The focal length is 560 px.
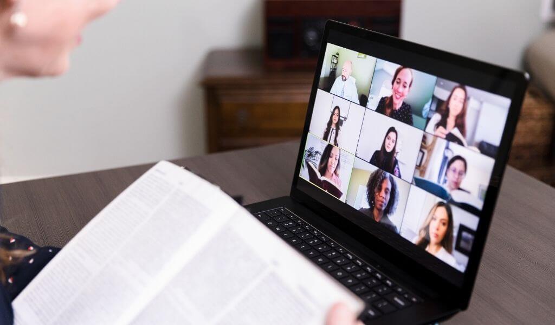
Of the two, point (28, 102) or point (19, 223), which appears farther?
point (28, 102)

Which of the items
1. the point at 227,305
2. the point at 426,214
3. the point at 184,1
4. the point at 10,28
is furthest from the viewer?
the point at 184,1

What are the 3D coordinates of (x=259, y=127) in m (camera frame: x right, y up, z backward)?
(-0.07, 0.13, -2.02)

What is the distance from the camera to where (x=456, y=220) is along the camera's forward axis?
63 cm

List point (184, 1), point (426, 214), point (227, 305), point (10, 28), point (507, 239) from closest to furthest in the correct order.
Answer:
point (10, 28)
point (227, 305)
point (426, 214)
point (507, 239)
point (184, 1)

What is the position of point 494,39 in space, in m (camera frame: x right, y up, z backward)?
(0.94, 0.53, -2.45)

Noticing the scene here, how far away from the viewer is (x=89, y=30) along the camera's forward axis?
211 cm

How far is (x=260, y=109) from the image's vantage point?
1982 mm

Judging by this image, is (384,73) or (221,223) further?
(384,73)

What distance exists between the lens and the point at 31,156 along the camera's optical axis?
226cm

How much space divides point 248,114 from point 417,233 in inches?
53.5

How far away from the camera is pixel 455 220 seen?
0.63 m

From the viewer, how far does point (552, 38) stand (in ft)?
7.61

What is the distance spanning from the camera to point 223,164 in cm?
110

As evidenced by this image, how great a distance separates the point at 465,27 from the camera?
7.88 ft

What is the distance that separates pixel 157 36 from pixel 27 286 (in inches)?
65.3

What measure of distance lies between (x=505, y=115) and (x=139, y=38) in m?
1.82

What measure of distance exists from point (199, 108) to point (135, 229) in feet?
5.60

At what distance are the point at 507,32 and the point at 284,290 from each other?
7.48 feet

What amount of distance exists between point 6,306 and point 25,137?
1753 mm

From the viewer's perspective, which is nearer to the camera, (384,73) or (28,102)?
(384,73)

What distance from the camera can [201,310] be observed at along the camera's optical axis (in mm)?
543

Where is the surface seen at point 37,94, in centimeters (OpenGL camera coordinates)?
(-93, 26, -217)
